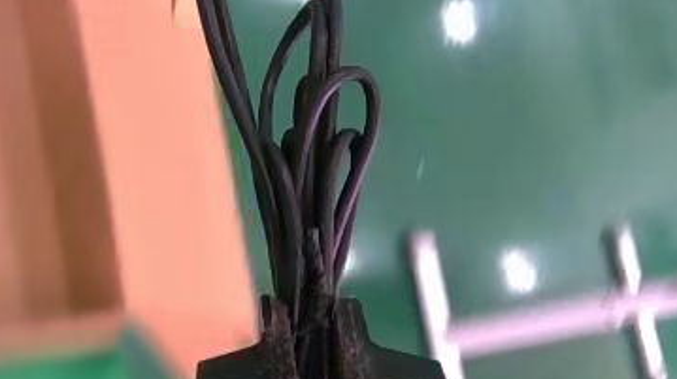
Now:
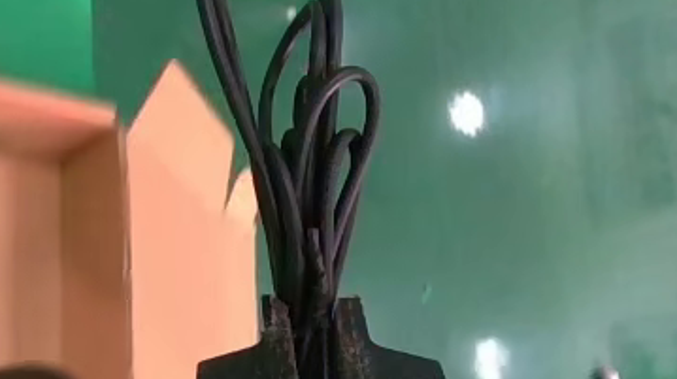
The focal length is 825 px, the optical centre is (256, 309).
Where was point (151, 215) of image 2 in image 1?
out of view
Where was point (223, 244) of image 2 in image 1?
[168, 27]
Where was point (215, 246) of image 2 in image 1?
[161, 28]
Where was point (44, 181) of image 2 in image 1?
out of view
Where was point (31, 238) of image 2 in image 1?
out of view
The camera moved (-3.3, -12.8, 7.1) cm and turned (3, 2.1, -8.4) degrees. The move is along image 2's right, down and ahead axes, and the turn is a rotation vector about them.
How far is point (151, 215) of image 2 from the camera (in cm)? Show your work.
Same point in image 1: out of view, so can't triangulate
Depth ≈ 43.8 cm
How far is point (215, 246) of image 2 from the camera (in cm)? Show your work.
Same point in image 1: (161, 28)
Lens distortion: small
Without the rotation = (161, 28) rotated by (-3, -2.1, 8.4) degrees = (171, 61)
Parallax in y = 61 - 246 = -185 px
Pixels from centre = 61 - 309 = -248 px
Depth = (focal length × move down - pixels from centre × move ahead) / parallax = (825 × (-12.8) - (-248) × 7.1) / (-185) = (-10560 - (-1760.8)) / (-185) = -8799.2 / (-185) = 47.6 cm
